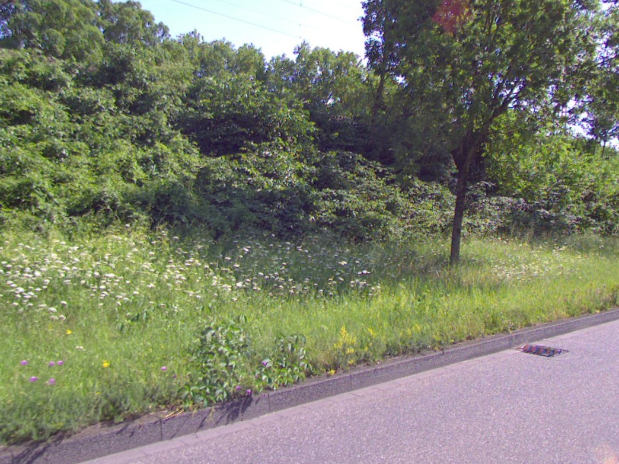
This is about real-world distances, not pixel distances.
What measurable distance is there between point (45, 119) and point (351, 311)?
939 cm

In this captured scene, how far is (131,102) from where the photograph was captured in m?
16.7

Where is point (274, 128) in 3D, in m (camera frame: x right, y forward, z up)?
(-1.07, 17.20, 2.92)

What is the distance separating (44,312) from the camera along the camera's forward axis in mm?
5927

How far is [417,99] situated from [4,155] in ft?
30.4

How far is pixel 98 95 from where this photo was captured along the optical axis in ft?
49.4

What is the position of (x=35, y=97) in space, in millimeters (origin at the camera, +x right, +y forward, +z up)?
(-6479, 13365, 3061)

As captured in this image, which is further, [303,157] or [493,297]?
[303,157]

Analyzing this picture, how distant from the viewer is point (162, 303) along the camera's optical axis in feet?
22.9

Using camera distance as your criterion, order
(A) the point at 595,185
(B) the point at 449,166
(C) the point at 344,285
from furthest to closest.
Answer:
1. (A) the point at 595,185
2. (B) the point at 449,166
3. (C) the point at 344,285

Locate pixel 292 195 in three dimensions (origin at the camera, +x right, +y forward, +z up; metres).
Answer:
(-0.44, 14.53, 0.87)

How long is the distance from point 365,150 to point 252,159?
6589 mm

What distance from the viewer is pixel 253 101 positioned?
56.1 feet

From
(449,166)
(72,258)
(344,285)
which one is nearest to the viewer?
(72,258)

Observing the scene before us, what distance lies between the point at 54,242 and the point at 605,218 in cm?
2638

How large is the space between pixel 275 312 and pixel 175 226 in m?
4.47

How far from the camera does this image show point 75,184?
1092 cm

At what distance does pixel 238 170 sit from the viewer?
51.5ft

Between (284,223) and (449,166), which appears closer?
(284,223)

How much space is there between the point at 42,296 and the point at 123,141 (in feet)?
29.3

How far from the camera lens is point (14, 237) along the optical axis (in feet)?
29.2

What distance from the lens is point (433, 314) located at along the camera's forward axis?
7.63 metres

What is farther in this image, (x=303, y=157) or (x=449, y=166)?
(x=449, y=166)
